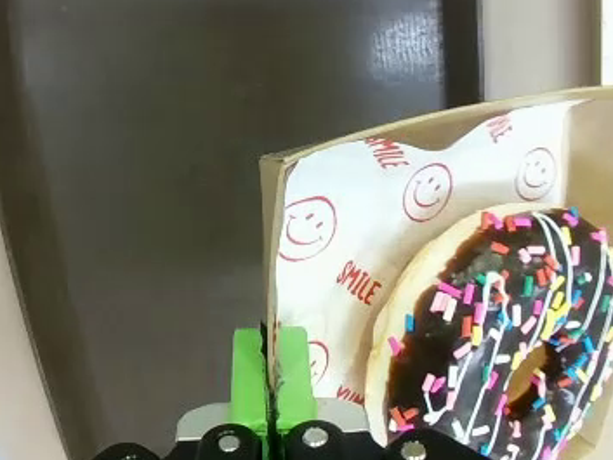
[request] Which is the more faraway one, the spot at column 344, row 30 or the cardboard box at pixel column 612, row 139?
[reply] the spot at column 344, row 30
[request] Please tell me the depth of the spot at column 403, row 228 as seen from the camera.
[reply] 7 inches
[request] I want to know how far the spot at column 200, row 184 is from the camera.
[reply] 14 inches
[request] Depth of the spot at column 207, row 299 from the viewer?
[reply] 15 inches
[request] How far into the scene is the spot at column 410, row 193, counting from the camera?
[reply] 7 inches
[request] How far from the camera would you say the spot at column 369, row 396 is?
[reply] 7 inches
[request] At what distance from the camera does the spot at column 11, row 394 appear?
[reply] 16 inches
